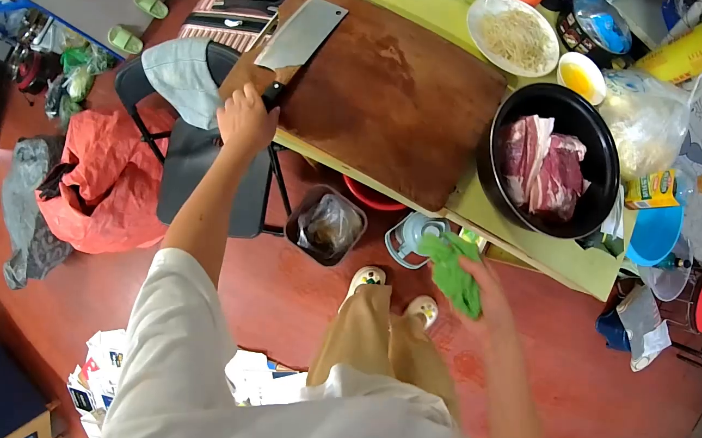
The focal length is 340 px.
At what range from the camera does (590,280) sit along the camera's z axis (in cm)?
55.6

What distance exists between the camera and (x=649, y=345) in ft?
3.329

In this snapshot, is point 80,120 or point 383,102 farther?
point 80,120

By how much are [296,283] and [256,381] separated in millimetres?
492

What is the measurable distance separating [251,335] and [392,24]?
1.291m

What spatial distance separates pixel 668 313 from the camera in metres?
1.008

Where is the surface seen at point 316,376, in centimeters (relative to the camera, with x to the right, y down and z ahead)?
(-6.5, 28.6, 56.2)

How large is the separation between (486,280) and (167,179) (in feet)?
3.247

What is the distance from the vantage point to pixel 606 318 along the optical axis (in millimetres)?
1216

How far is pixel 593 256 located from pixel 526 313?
37.86 inches

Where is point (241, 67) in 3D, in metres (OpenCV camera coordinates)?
(-0.202, -0.282, 0.551)

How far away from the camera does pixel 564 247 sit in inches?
22.72

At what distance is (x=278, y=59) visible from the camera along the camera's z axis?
1.762ft

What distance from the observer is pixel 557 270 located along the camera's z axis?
579mm

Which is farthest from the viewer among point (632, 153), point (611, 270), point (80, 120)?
point (80, 120)

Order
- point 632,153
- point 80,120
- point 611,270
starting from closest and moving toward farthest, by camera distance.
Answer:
point 632,153 < point 611,270 < point 80,120

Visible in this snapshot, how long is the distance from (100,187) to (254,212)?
61.1 centimetres

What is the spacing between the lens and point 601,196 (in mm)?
435

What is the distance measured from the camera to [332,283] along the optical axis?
52.79 inches

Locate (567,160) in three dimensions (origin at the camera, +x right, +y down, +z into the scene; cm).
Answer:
(35.3, -10.6, 46.3)

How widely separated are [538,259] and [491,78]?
366 millimetres
